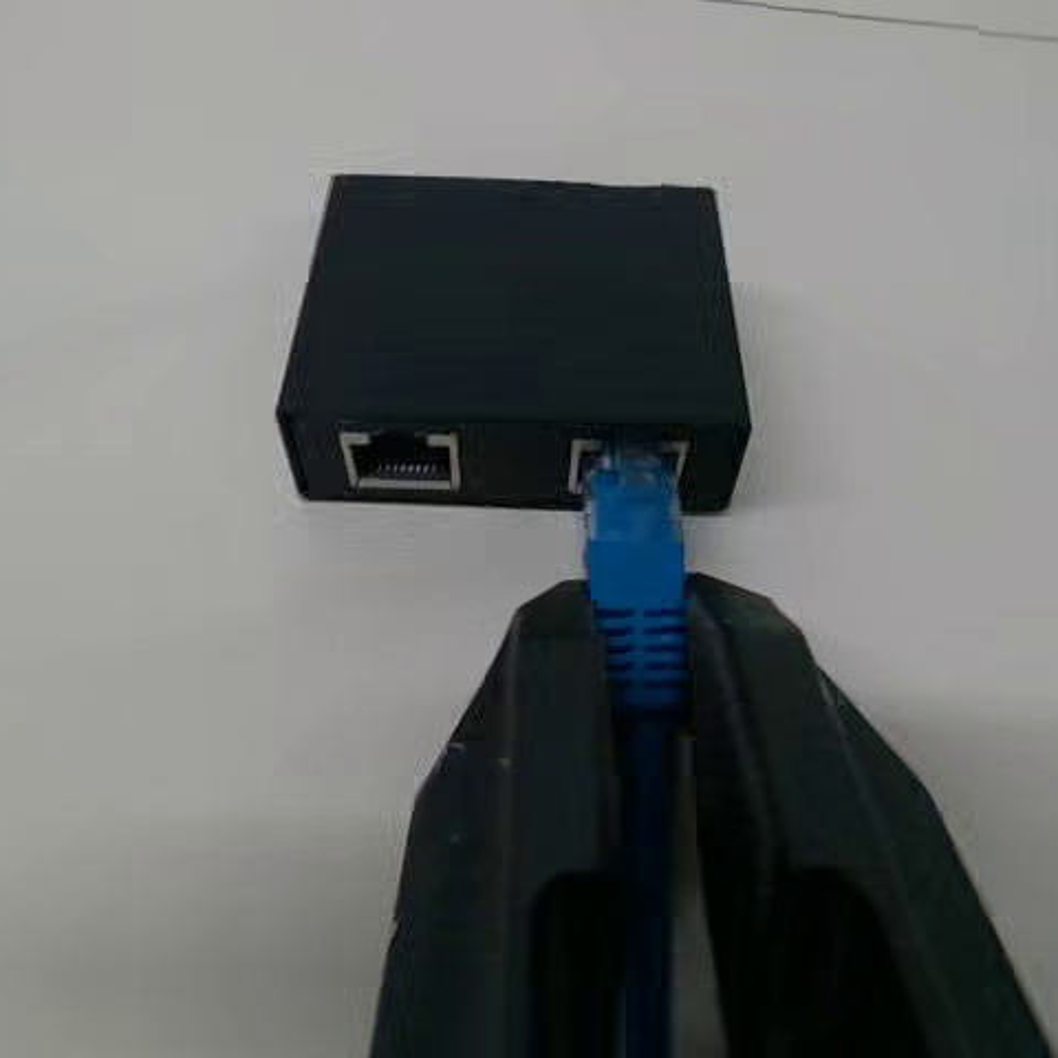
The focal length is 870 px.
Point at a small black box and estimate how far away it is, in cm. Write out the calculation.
Position in the image: (499, 329)
Endpoints: (296, 336), (737, 350)
Size in the image = √((737 − 296)² + (350 − 336)²) = 441 px
True size ≈ 5.7 cm
Distance from the camera = focal length × true size ÷ size in the image = 870 × 5.7 ÷ 441 = 11.2 cm
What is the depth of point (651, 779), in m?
0.083
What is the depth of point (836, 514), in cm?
12.2
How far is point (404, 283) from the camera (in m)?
0.116
